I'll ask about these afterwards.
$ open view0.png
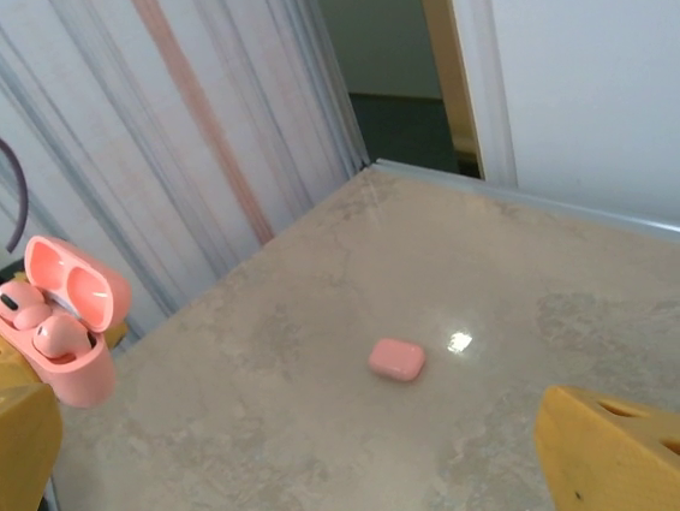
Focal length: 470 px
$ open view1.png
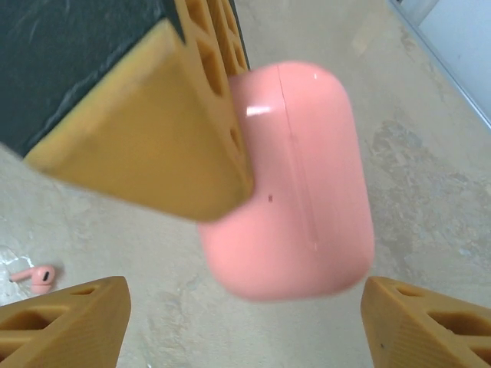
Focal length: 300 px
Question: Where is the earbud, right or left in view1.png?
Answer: left

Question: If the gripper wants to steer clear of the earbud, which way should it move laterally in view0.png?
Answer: right

